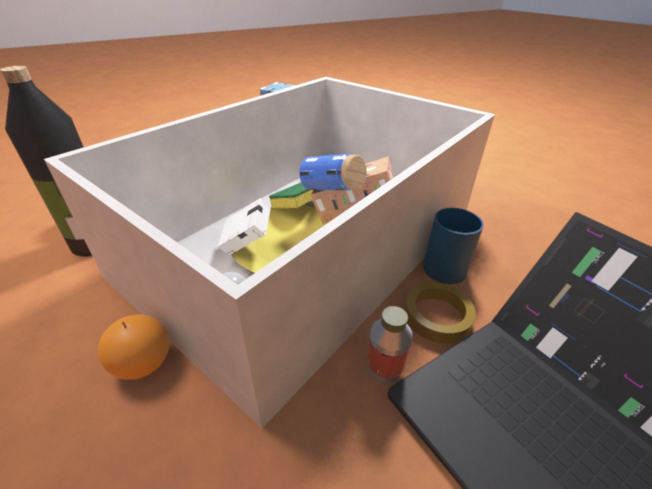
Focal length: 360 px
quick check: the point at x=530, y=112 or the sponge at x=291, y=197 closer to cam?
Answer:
The sponge at x=291, y=197
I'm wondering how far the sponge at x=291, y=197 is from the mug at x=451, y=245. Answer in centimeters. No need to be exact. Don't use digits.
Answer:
Thirty-two centimetres
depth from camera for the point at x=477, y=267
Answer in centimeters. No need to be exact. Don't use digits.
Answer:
Sixty-six centimetres
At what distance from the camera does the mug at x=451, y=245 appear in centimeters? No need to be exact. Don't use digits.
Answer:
Fifty-eight centimetres
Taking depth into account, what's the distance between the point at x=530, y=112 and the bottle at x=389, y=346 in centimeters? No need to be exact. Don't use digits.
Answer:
One hundred thirty-one centimetres
